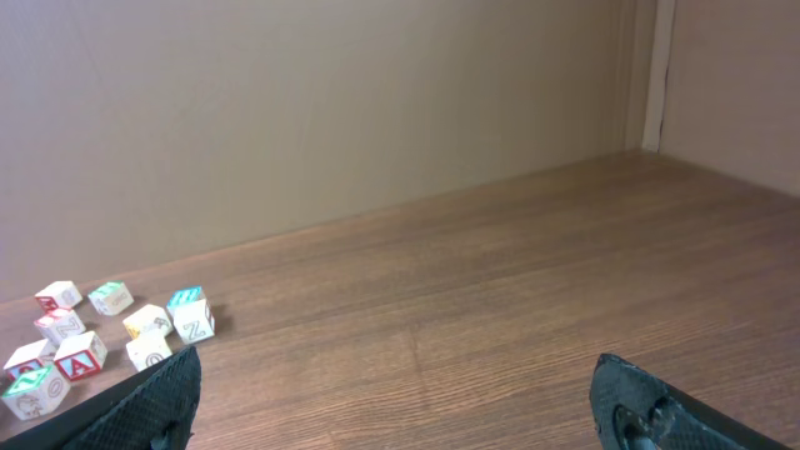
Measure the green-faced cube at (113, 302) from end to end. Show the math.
Physical size ≈ 4.0 cm
Endpoints: (102, 285), (120, 312)
Apparent size = √((120 - 102)² + (312 - 285)²) = 32 px
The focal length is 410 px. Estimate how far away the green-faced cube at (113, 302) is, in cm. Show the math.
Distance from the camera = focal length · physical size / apparent size = 410 · 4.0 / 32 = 51.2 cm
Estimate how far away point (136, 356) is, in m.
0.376
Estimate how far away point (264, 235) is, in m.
0.626
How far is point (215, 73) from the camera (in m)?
0.525
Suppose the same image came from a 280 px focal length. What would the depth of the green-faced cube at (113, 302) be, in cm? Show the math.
Distance from the camera = focal length · physical size / apparent size = 280 · 4.0 / 32 = 35.0 cm
